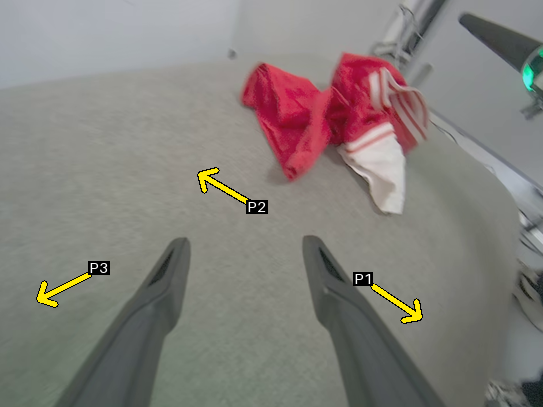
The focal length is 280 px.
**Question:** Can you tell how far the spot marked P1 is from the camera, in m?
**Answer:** approx. 0.223 meters

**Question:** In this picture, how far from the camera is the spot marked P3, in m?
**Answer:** approx. 0.141 meters

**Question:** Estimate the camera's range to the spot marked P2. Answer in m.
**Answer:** approx. 0.232 meters

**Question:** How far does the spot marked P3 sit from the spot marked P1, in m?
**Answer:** approx. 0.253 meters

